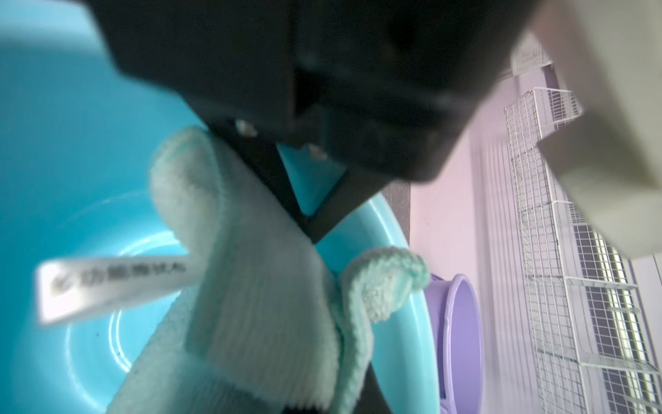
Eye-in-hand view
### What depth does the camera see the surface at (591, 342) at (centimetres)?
about 42.0 cm

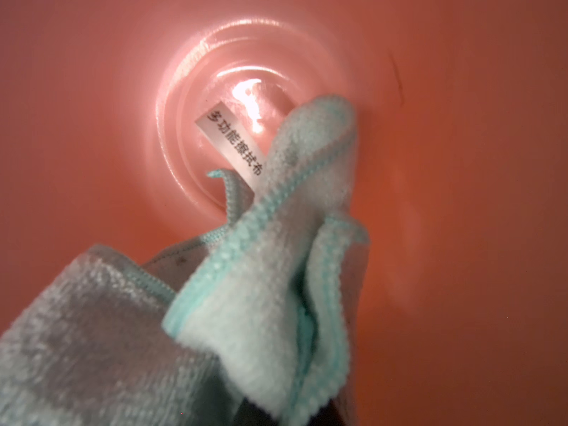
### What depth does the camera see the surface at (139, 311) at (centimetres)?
about 7.6 cm

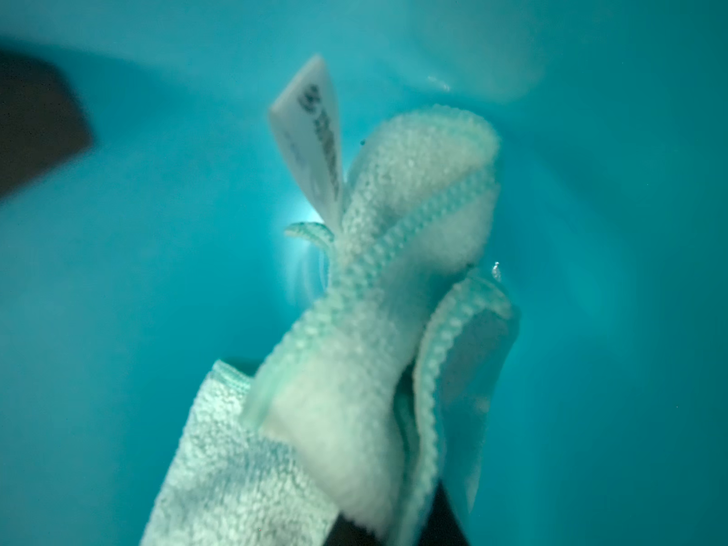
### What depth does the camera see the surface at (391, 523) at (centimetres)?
about 6.2 cm

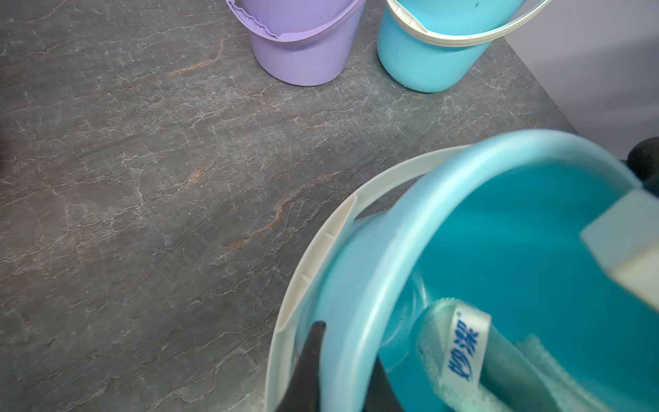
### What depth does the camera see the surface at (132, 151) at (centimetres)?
about 29.0 cm

